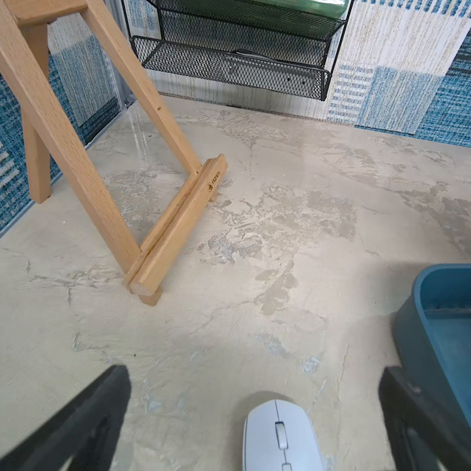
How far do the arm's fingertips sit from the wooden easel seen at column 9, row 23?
Approx. 234 mm.
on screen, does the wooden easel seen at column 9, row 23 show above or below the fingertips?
Above.
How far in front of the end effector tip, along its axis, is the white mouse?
Approx. 36 mm.
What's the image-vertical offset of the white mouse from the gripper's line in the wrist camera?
Down: 121 mm.
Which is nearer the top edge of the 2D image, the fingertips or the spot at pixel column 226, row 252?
The spot at pixel column 226, row 252.
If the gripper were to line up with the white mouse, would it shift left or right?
Right.
